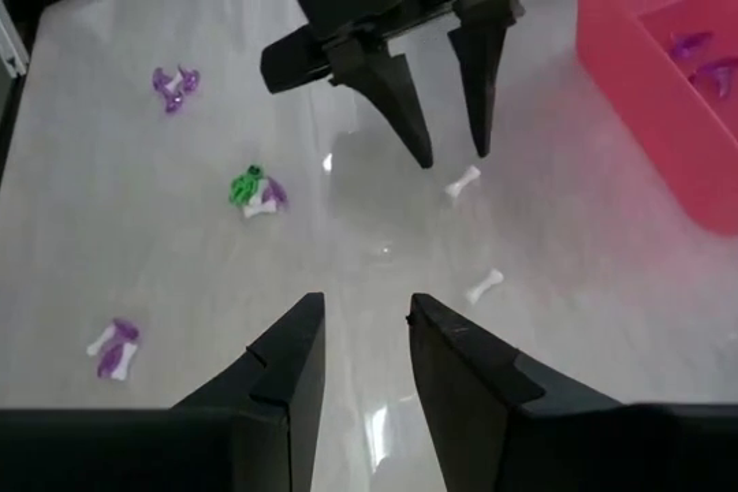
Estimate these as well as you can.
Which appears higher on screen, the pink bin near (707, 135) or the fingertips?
The pink bin near (707, 135)
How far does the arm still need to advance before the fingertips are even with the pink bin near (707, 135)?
11.0 cm
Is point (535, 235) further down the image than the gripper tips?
No
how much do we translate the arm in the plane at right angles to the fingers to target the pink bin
Right 16.0 cm and up 3.1 cm
